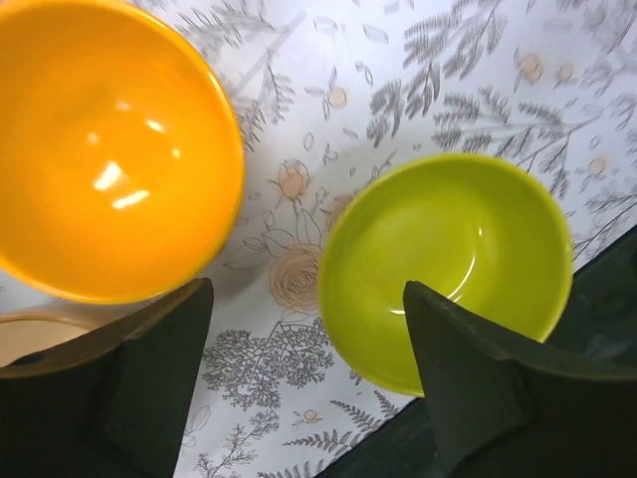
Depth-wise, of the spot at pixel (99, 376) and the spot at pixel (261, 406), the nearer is the spot at pixel (99, 376).
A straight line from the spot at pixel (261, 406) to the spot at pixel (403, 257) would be 5 in long.
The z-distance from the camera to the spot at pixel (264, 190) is 8 in.
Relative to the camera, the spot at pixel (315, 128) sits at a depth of 8 in.
